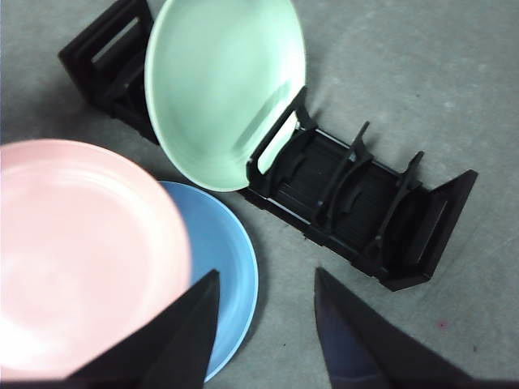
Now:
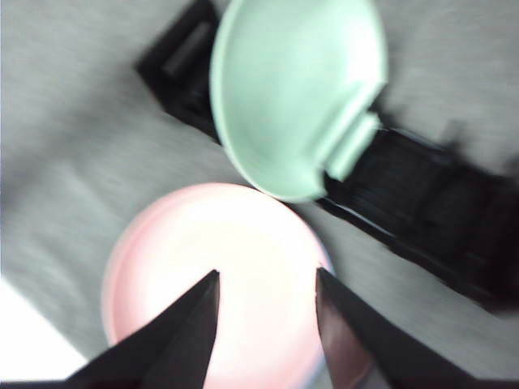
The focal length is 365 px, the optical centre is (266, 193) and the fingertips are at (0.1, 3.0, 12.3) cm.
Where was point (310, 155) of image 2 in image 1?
[239, 151]
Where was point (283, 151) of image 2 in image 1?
[213, 145]
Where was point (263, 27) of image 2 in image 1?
[198, 24]
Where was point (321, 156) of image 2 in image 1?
[249, 152]
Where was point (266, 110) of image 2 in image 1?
[198, 105]
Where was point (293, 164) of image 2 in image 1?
[222, 157]
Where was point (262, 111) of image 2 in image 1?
[193, 106]
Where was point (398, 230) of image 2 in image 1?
[312, 218]
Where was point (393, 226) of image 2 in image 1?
[309, 215]
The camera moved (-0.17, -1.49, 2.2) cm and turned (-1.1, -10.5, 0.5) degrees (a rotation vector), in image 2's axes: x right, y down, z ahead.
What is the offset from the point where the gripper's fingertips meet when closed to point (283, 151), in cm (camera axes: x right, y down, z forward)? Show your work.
Match in image 1: (213, 145)
Lens distortion: small, but the parallax is too slight for a reliable depth
Depth: about 34.3 cm
Right of the camera = (x - centre x) * depth / focal length = (283 - 266) * 34.3 / 365 = 1.6 cm
Down from the camera = (y - centre y) * depth / focal length = (151 - 193) * 34.3 / 365 = -3.9 cm
Offset = (right, down, depth) - fingertips = (1.6, -3.9, 34.3) - (0.1, 3.0, 12.3) = (1.5, -6.9, 22.0) cm
Between the fingers? no
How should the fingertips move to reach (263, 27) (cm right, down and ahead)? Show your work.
Match in image 1: (198, 24)
Lens distortion: small
Corrected for the turn = (198, 24) rotated by (1.1, 10.5, -0.5) degrees = (264, 19)
Shift in y = 19 - 27 = -8 px, too small to triangulate
Depth: about 28.7 cm
Right of the camera = (x - centre x) * depth / focal length = (263 - 266) * 28.7 / 365 = -0.2 cm
Down from the camera = (y - centre y) * depth / focal length = (27 - 193) * 28.7 / 365 = -13.1 cm
Offset = (right, down, depth) - fingertips = (-0.2, -13.1, 28.7) - (0.1, 3.0, 12.3) = (-0.3, -16.1, 16.4) cm
Between the fingers? no
